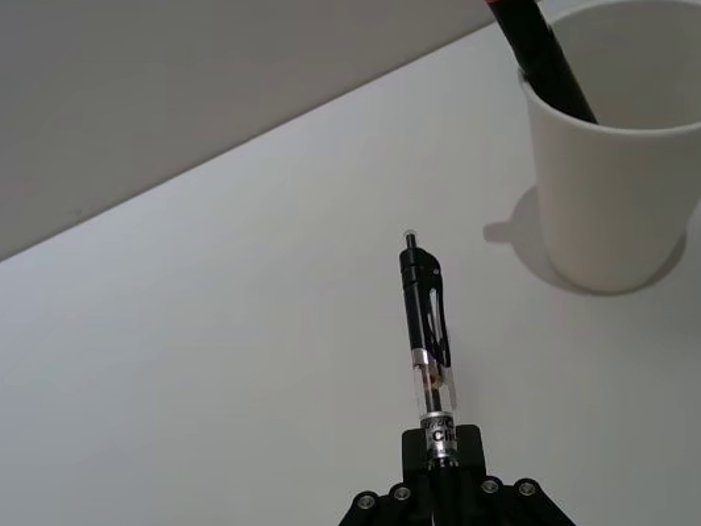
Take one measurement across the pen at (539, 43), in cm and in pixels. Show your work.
Actual span ≈ 1.4 cm
Opposite edges: (516, 56), (553, 37)
Span in the image = √((553 − 516)² + (56 − 37)²) = 42 px
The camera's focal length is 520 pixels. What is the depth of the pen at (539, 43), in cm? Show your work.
Depth = focal length × actual span ÷ span in the image = 520 × 1.4 ÷ 42 = 17.3 cm
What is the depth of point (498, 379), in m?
0.24
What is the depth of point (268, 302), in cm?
28.7
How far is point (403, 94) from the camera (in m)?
0.39
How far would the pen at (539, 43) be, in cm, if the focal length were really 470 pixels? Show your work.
Depth = focal length × actual span ÷ span in the image = 470 × 1.4 ÷ 42 = 15.7 cm
